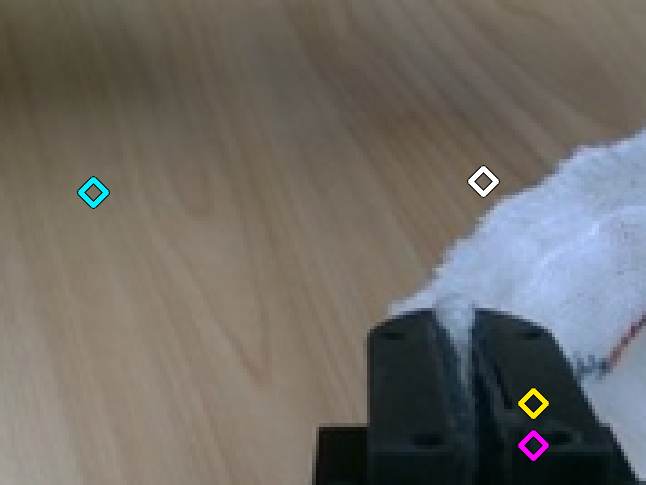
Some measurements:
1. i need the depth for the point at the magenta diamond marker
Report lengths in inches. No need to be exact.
From where the picture was taken, the point at the magenta diamond marker is about 3 inches away.
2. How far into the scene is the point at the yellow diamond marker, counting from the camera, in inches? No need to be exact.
By my estimate, the point at the yellow diamond marker is 3 inches from the camera.
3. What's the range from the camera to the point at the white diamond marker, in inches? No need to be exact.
The distance from the camera to the point at the white diamond marker is 9 inches.
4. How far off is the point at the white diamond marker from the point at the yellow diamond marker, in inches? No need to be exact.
The estimated distance from the point at the white diamond marker to the point at the yellow diamond marker is 6 inches.
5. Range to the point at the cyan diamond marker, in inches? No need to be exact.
The depth at the point at the cyan diamond marker is 8 inches.
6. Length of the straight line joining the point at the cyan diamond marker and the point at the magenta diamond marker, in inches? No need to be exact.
A string stretched from the point at the cyan diamond marker to the point at the magenta diamond marker would measure 6 inches.
